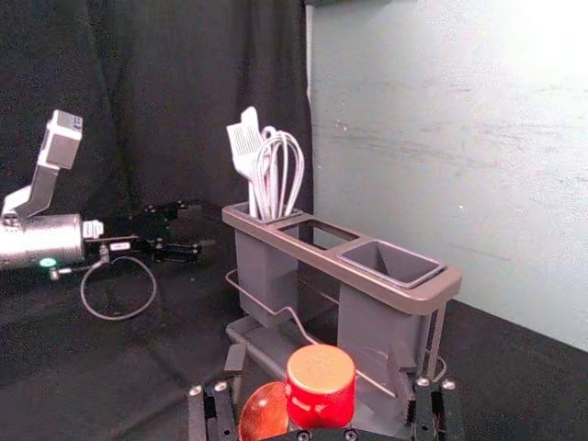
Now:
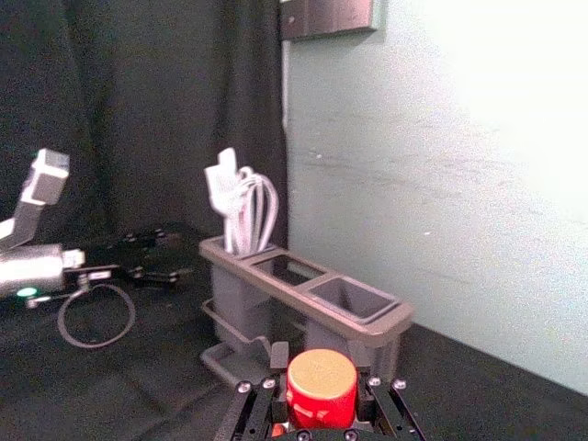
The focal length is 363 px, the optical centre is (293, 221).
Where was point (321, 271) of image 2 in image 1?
[353, 235]
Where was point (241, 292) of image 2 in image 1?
[266, 260]
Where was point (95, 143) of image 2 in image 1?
[115, 117]
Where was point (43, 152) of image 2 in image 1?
[57, 112]
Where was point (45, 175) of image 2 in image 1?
[59, 137]
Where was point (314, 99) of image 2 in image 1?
[340, 67]
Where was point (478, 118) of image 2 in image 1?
[522, 78]
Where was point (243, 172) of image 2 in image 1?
[266, 131]
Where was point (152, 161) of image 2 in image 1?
[172, 135]
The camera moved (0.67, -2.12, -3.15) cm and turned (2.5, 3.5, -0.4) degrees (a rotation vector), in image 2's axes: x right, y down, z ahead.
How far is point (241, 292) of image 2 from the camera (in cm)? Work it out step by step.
Match in image 1: (266, 260)
Lens distortion: small
Without the rotation = (266, 260) rotated by (-2.5, -3.5, 0.4) degrees = (243, 276)
Disparity in y = 276 - 292 = -16 px
Pixels from centre = 276 - 221 = 55 px
Depth = (focal length · move down - pixels from centre · move ahead) / disparity = (363 · (-2.12) - 55 · (-3.15)) / (-16) = (-769.56 - (-173.25)) / (-16) = -596.31 / (-16) = 37.3 cm
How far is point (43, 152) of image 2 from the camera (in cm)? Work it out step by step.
Match in image 1: (57, 112)
Lens distortion: small
Without the rotation = (57, 112) rotated by (-2.5, -3.5, 0.4) degrees = (28, 123)
Disparity in y = 123 - 152 = -29 px
Pixels from centre = 123 - 221 = -98 px
Depth = (focal length · move down - pixels from centre · move ahead) / disparity = (363 · (-2.12) - (-98) · (-3.15)) / (-29) = (-769.56 - 308.7) / (-29) = -1078.26 / (-29) = 37.2 cm
